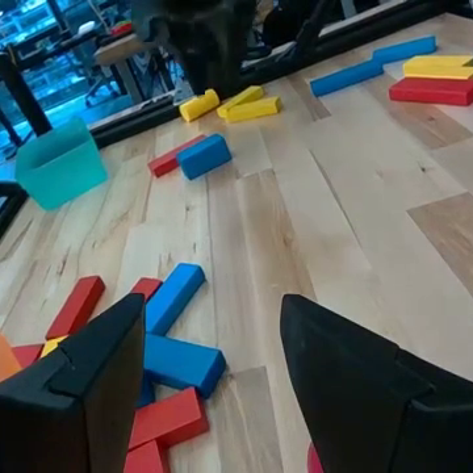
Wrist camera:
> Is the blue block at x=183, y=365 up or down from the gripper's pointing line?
You'd move down.
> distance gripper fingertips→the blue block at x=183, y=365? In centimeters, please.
That's about 18.7 centimeters.
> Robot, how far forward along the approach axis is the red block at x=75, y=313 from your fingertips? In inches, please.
About 9.5 inches, forward only.
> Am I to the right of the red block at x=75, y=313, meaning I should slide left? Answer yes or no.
yes
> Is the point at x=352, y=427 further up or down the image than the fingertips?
In the image, the point at x=352, y=427 appears further down.
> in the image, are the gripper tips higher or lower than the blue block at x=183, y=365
In the image, the gripper tips appear higher than the blue block at x=183, y=365.
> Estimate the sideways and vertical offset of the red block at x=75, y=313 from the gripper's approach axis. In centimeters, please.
Move 10.3 centimeters left and 13.7 centimeters down.
